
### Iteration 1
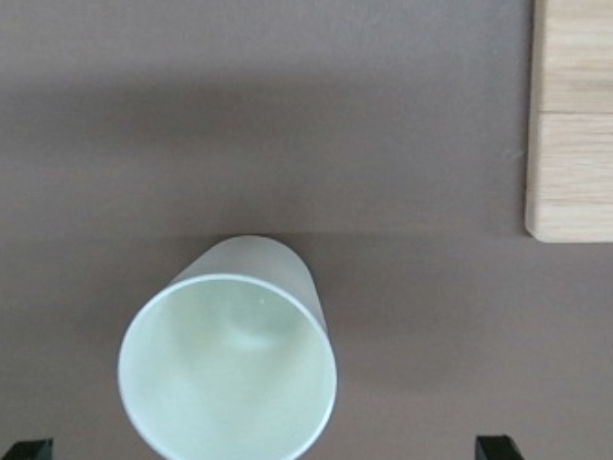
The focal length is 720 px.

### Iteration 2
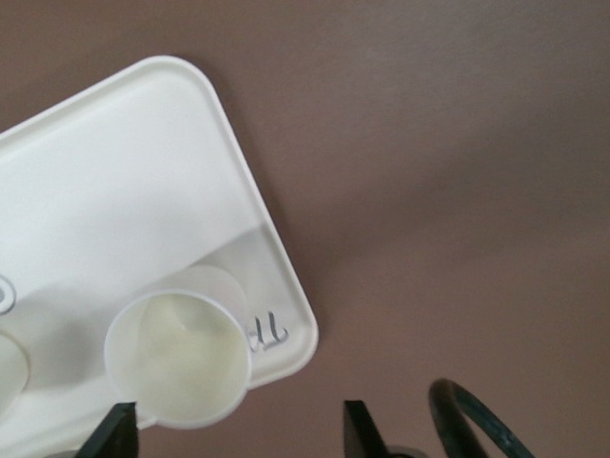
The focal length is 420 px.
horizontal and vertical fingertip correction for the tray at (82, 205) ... left: 11.0 cm and up: 8.3 cm
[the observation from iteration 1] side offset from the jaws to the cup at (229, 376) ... left: 2.3 cm
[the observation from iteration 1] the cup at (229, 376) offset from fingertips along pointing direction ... 13.3 cm
